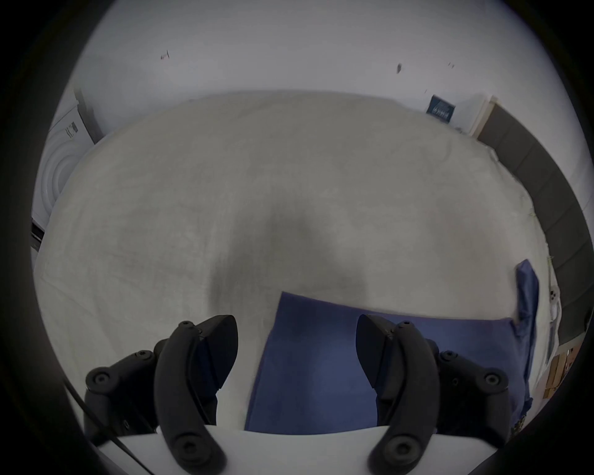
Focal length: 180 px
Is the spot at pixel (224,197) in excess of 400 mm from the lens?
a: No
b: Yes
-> a: No
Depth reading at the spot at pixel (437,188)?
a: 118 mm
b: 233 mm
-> b: 233 mm
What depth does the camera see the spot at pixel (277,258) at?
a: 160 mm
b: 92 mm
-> a: 160 mm
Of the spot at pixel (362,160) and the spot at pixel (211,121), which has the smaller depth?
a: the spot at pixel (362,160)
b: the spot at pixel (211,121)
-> a: the spot at pixel (362,160)
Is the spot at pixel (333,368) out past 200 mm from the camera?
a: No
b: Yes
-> a: No
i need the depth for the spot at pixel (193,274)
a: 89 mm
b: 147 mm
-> b: 147 mm
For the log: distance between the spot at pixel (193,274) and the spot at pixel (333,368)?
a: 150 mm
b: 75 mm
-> a: 150 mm
